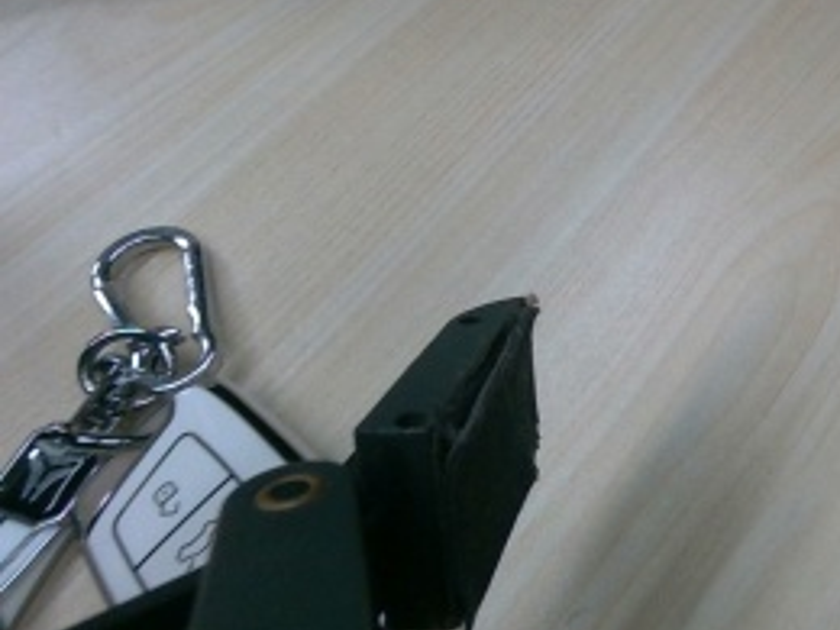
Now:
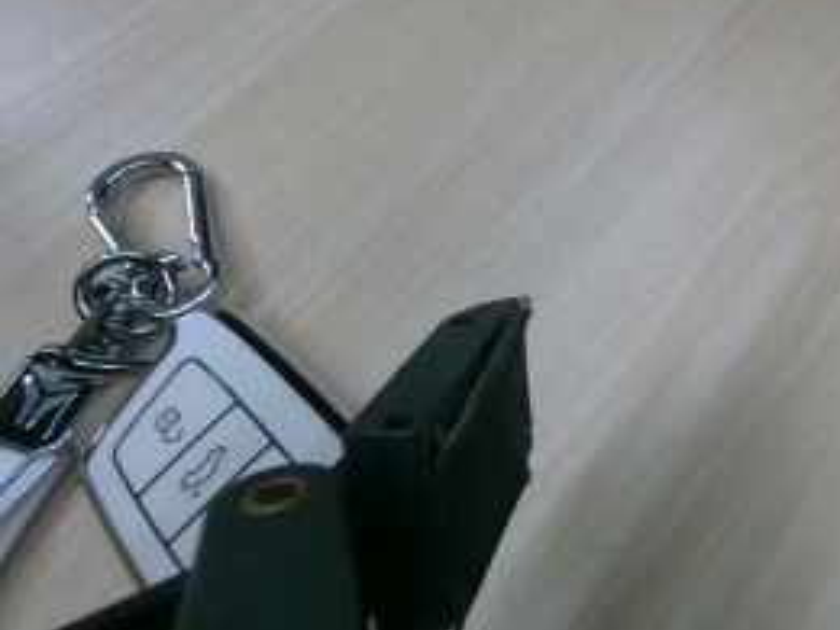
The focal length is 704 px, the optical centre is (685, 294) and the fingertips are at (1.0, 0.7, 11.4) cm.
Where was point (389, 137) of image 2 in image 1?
[379, 207]
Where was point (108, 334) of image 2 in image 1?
[110, 406]
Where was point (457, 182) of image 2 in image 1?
[443, 251]
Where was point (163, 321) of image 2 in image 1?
[162, 395]
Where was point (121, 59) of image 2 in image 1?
[125, 136]
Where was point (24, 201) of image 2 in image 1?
[32, 275]
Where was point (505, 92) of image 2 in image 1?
[490, 161]
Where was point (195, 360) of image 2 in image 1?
[192, 434]
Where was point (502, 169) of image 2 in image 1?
[487, 238]
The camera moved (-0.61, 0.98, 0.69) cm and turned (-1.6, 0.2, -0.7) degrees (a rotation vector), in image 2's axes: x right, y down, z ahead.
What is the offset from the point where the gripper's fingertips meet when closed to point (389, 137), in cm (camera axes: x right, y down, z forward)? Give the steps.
Same point in image 1: (379, 207)
Lens distortion: small
Without the rotation = (379, 207) rotated by (1.6, -0.2, 0.7) degrees = (376, 183)
Disparity in y = 183 − 137 = 46 px
Pixels from centre = 183 − 294 = -111 px
Depth = (focal length × move down − pixels from centre × move ahead) / disparity = (704 × 0.98 − (-111) × 0.69) / 46 = (689.92 − (-76.59)) / 46 = 766.51 / 46 = 16.7 cm
Right of the camera = (x − centre x) × depth / focal length = (389 − 685) × 16.7 / 704 = -7.0 cm
Down from the camera = (y − centre y) × depth / focal length = (137 − 294) × 16.7 / 704 = -3.7 cm
Offset = (right, down, depth) − fingertips = (-7.0, -3.7, 16.7) − (1.0, 0.7, 11.4) = (-8.0, -4.4, 5.3) cm
If I closed now, would that point be between the fingertips? no
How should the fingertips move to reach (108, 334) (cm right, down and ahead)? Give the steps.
Same point in image 1: (110, 406)
Lens distortion: small
Without the rotation = (110, 406) rotated by (1.6, -0.2, 0.7) degrees = (107, 379)
Disparity in y = 379 − 334 = 45 px
Pixels from centre = 379 − 294 = 85 px
Depth = (focal length × move down − pixels from centre × move ahead) / disparity = (704 × 0.98 − 85 × 0.69) / 45 = (689.92 − 58.65) / 45 = 631.27 / 45 = 14.0 cm
Right of the camera = (x − centre x) × depth / focal length = (108 − 685) × 14.0 / 704 = -11.5 cm
Down from the camera = (y − centre y) × depth / focal length = (334 − 294) × 14.0 / 704 = 0.8 cm
Offset = (right, down, depth) − fingertips = (-11.5, 0.8, 14.0) − (1.0, 0.7, 11.4) = (-12.5, 0.1, 2.6) cm
If I closed now, would that point be between the fingertips? no
